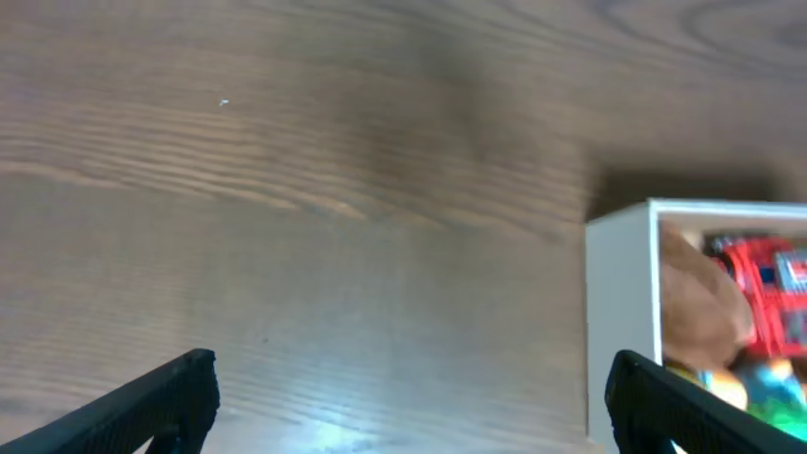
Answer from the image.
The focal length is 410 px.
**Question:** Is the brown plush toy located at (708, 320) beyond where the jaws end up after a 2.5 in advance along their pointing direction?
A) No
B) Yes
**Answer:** B

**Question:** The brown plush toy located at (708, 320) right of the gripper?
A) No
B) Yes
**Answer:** B

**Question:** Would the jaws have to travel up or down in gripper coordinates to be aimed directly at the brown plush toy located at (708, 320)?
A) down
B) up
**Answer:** A

